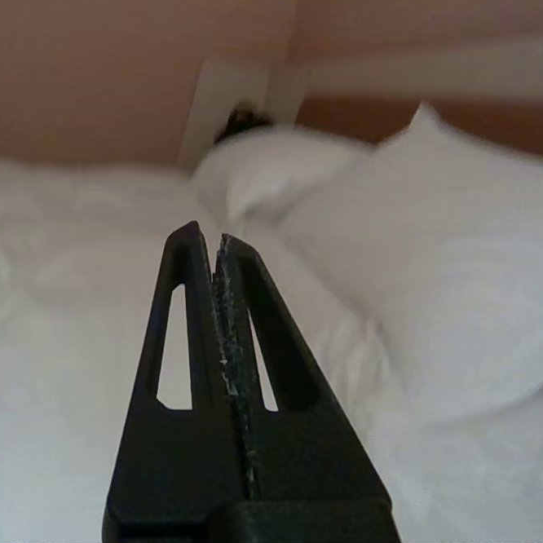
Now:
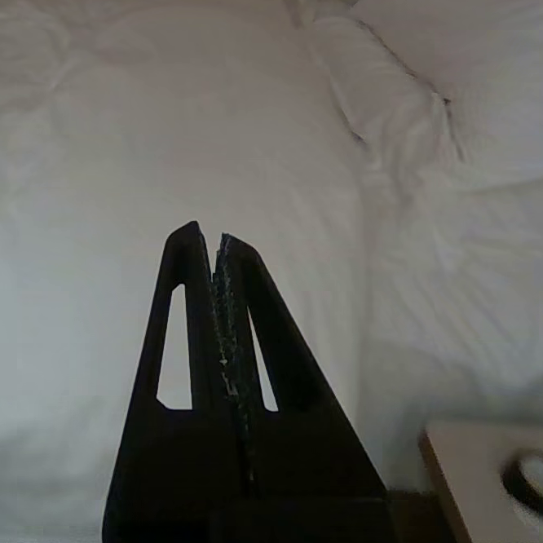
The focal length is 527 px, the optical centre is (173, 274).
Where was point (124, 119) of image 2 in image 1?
[60, 375]
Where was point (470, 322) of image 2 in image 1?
out of view
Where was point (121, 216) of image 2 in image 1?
[53, 502]
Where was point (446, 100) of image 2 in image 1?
[379, 326]
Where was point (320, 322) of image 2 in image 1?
out of view
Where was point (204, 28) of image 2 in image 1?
[142, 263]
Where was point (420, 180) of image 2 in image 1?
[371, 415]
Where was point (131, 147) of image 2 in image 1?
[67, 409]
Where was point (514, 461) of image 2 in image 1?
out of view
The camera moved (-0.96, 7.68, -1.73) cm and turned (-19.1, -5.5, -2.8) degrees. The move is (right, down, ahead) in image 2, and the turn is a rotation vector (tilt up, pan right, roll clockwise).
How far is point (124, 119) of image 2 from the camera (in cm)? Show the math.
Same point in image 1: (60, 375)
Lens distortion: small
With the camera's turn undone = (60, 375) rotated by (19.1, 5.5, 2.8) degrees = (113, 193)
Shift in y = 193 - 119 = 74 px
Pixels from centre = 193 - 274 = -81 px
Depth = (focal length × move down - pixels from centre × move ahead) / shift = (527 × 7.68 - (-81) × (-1.73)) / 74 = (4047.36 - 140.13) / 74 = 3907.23 / 74 = 52.8 cm
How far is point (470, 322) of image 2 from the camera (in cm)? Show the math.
Same point in image 1: out of view, so can't triangulate
Estimated depth ≈ 51.7 cm
